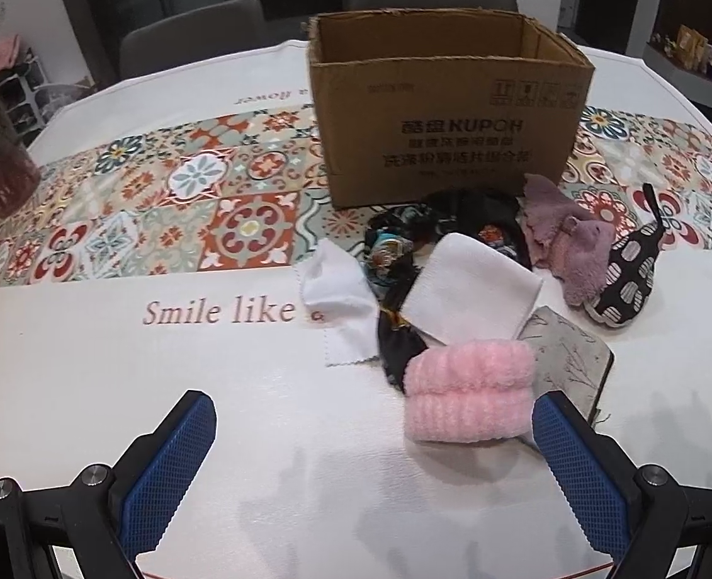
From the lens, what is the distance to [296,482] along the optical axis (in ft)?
0.771

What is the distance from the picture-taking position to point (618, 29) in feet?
6.537

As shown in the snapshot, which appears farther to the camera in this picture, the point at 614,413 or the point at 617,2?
the point at 617,2

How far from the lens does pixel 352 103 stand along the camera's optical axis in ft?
0.885

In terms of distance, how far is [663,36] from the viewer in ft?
4.932

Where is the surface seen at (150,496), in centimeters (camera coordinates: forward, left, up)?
(7.0, 4.7, -4.7)

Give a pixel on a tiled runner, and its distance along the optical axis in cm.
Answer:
[177, 209], 40.2 cm

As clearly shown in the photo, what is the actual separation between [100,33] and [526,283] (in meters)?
2.148

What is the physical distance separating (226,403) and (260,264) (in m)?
0.130

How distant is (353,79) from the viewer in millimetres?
253

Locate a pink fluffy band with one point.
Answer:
[470, 392]

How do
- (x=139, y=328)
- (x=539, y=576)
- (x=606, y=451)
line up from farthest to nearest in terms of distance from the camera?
(x=139, y=328), (x=539, y=576), (x=606, y=451)

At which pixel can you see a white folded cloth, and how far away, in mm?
(470,297), 269 mm

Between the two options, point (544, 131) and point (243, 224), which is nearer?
point (544, 131)

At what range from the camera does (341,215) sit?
36.8cm

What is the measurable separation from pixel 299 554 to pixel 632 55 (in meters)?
3.291

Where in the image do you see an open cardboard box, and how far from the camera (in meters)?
(451, 108), 0.275 meters

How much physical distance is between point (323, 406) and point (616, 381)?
22.6cm

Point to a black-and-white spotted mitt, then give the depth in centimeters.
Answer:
[627, 275], 24.3 centimeters

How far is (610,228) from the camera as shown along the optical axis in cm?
28.1

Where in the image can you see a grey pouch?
[571, 357]

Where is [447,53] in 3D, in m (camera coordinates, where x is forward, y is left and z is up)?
(0.363, -0.099, 0.261)

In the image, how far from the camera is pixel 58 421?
266 millimetres
